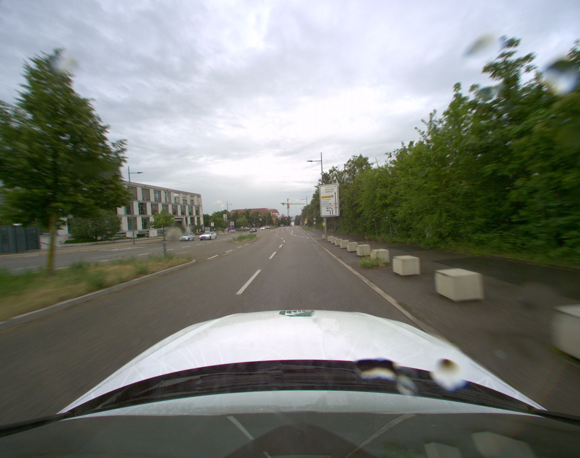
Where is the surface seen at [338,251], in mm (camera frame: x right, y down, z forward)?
(2530, 1358, 12296)

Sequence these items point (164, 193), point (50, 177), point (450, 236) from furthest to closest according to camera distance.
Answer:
point (164, 193) > point (450, 236) > point (50, 177)

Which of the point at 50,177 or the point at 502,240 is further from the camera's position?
the point at 502,240

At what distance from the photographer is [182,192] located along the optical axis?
250 ft

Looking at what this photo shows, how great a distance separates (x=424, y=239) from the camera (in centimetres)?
1119

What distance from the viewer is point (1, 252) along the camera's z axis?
2137 centimetres

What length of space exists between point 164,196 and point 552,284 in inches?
3127

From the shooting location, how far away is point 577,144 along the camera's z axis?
5.08m

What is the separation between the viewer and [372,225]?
20.9 m

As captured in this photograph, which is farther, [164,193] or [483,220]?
[164,193]

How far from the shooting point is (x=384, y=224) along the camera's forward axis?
17.1m

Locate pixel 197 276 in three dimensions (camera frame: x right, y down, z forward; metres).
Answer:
(-3.09, 1.54, 6.92)

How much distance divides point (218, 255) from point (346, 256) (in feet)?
23.9

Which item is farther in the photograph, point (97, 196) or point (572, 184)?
point (97, 196)

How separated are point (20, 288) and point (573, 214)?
14.0 metres

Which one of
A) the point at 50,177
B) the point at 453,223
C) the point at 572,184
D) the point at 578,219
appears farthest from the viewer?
the point at 453,223

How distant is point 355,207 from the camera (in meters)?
22.3

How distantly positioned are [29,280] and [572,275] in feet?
44.7

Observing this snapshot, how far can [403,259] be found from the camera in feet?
19.6

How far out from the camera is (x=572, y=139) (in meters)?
5.19

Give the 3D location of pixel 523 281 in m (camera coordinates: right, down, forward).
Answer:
(4.86, 1.13, 4.59)

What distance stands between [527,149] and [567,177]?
4.61ft

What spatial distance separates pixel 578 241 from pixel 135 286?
39.2 ft
